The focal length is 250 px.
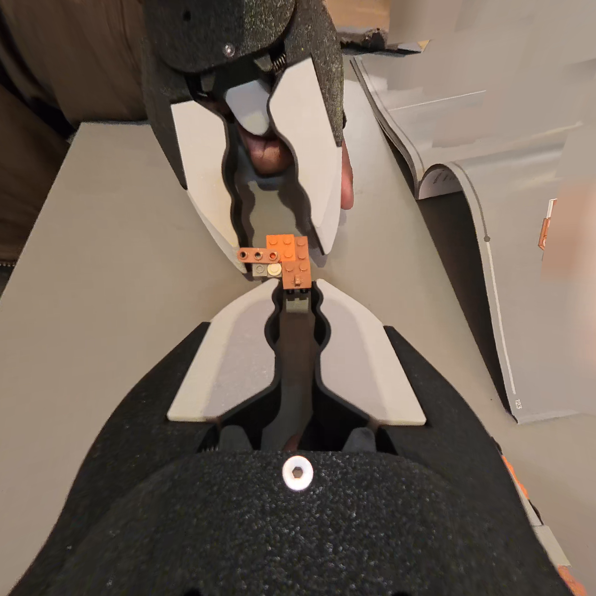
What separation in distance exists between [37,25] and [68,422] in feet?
1.04

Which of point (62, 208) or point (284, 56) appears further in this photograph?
point (62, 208)

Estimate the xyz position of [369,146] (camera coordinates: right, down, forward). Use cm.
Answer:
(6.3, -13.3, 21.9)

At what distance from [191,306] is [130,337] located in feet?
0.15

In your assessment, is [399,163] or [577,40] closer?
[399,163]

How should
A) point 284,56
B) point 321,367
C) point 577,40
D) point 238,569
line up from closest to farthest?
point 238,569 < point 321,367 < point 284,56 < point 577,40

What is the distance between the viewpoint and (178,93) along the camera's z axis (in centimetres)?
12.8

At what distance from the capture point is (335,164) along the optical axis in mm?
130

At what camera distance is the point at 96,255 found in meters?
0.20

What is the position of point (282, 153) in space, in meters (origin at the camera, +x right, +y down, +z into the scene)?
(-0.011, -0.102, 0.176)

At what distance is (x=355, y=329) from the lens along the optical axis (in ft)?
0.31

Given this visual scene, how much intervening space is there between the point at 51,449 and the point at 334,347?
0.617ft

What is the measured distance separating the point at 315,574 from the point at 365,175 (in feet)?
0.75

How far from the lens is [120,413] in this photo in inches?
2.50

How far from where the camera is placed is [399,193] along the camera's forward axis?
0.20 metres

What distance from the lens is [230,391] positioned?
7.0 centimetres

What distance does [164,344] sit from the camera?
16.9cm

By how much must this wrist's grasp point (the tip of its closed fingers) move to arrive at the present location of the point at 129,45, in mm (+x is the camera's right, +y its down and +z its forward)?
(-136, -197, 59)

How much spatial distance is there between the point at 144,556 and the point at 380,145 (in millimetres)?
268

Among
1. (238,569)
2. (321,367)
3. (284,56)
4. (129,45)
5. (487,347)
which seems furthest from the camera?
(129,45)

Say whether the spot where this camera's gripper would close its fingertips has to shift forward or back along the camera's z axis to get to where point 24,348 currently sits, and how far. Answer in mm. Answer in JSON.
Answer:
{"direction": "forward", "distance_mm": 31}

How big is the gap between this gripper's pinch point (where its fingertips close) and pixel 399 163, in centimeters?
15.0

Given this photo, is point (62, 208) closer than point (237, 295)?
No

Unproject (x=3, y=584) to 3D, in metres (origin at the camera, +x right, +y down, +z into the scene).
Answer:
(-0.152, 0.147, 0.129)

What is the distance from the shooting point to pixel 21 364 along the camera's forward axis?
0.562ft

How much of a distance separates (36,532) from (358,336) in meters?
0.20

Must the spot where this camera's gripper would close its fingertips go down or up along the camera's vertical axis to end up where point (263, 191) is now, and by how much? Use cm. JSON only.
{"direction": "up", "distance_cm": 8.1}
